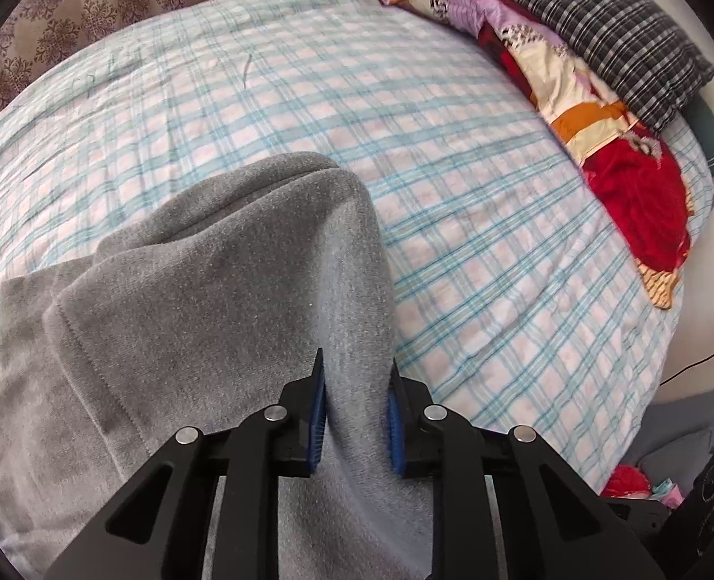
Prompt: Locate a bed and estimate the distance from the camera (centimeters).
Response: x=450, y=188, 21.2cm

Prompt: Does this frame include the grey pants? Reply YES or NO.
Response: YES

